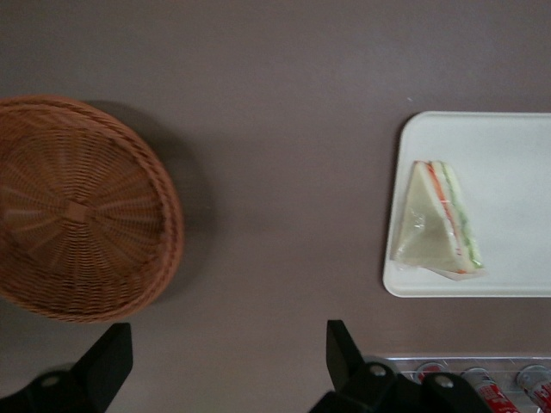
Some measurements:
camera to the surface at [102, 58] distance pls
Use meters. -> approximately 0.396 m
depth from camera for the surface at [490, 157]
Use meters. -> approximately 0.436 m
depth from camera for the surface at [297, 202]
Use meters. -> approximately 0.455 m
